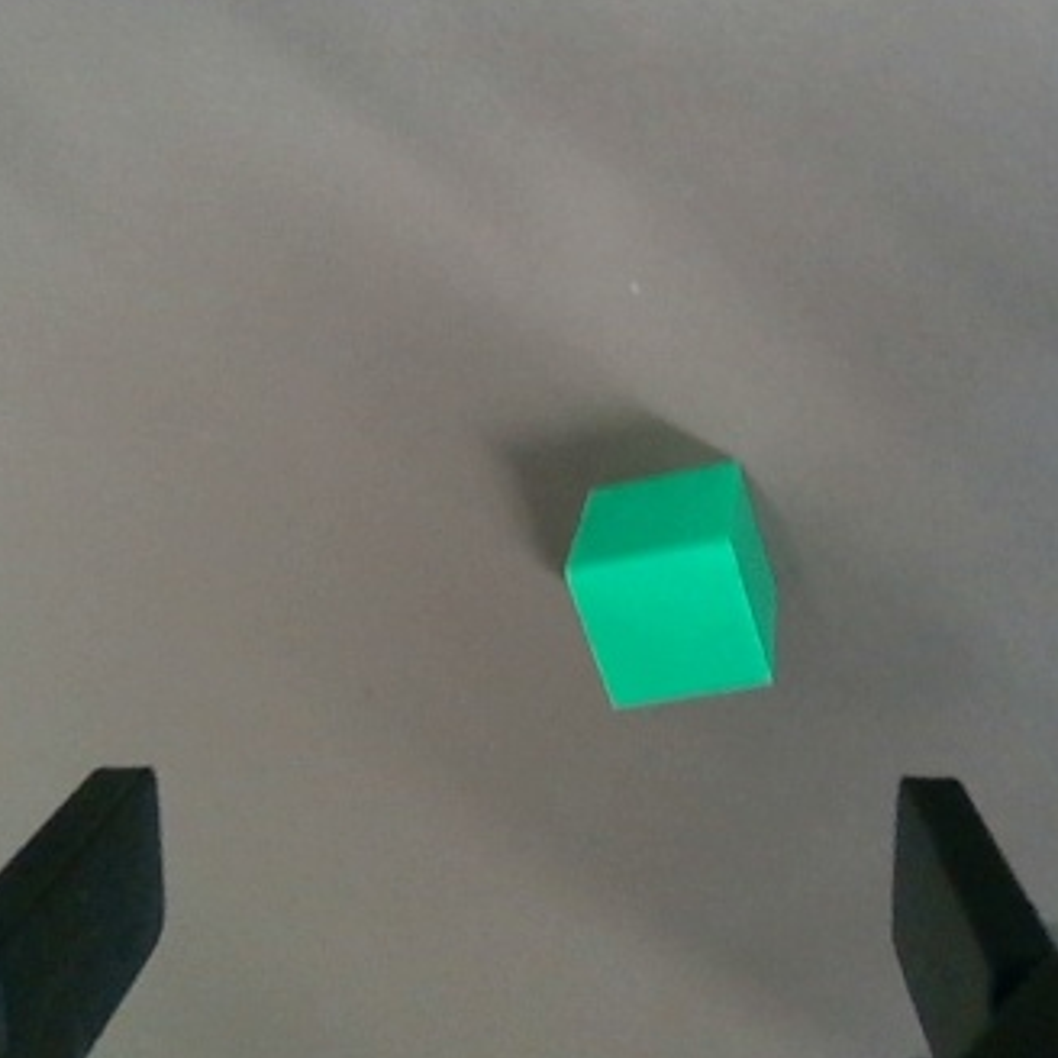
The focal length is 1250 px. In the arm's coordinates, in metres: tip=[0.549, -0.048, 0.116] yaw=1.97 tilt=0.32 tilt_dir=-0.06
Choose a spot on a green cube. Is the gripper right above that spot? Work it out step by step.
Green cube: at (669, 585)
Where the gripper would land: (618, 530)
Error right in the image: about 0.010 m
Error up in the image: about -0.007 m
Image right, in the arm's axes = (cos(yaw), sin(yaw)) = (cos(1.97), sin(1.97)) = (-0.389, 0.921)
Image up, in the arm's axes = (-sin(yaw), cos(yaw)) = (-0.921, -0.389)
Move = error right * image right + error up * image up = 0.010 * (-0.389, 0.921) + (-0.007) * (-0.921, -0.389) = (0.003, 0.012) m
New position = tip + move = (0.549, -0.048) + (0.003, 0.012) = (0.552, -0.036) m
Length of the move = sqrt(0.003^2 + 0.012^2) = 0.012 m
Lined up (within 0.02 m)? 0.012 < 0.02, so yes
